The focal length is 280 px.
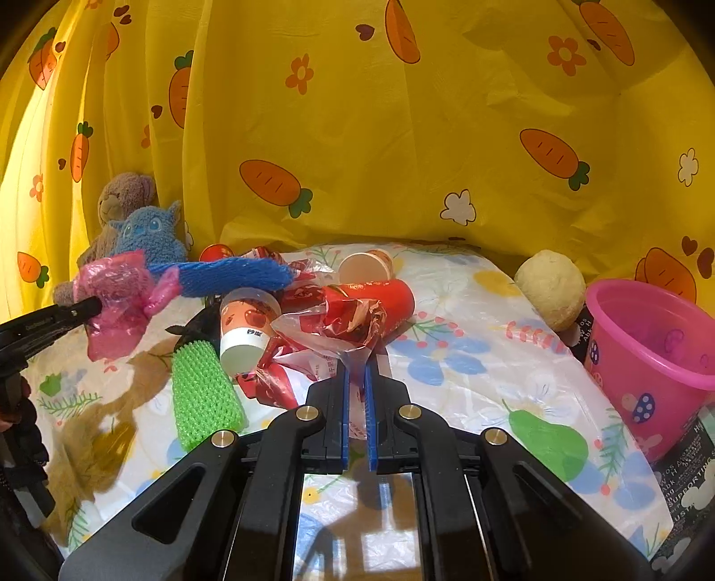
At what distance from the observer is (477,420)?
0.636ft

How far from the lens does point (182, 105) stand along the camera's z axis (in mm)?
386

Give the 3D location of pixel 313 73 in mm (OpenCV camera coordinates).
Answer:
(-72, -376, 361)

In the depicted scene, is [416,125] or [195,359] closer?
[195,359]

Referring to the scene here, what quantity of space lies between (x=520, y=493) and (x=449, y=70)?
542 mm

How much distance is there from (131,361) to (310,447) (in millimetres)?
360

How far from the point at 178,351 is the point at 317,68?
471 millimetres

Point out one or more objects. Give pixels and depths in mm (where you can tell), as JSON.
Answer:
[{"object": "red cup", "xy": [383, 296]}, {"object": "pink bucket", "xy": [652, 353]}, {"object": "cream ball", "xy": [549, 286], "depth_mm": 363}]

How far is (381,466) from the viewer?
65 mm

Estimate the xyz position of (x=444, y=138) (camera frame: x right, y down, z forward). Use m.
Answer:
(0.135, -0.234, 0.357)

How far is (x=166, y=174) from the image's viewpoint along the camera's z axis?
17.93 inches

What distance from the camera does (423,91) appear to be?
0.314 m

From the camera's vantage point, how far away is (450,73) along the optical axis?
0.346 metres

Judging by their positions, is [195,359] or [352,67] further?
[352,67]

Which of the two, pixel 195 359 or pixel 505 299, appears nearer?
pixel 195 359

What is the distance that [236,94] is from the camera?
400 millimetres

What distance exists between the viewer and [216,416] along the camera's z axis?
0.185 meters

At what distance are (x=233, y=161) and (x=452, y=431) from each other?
1.836ft
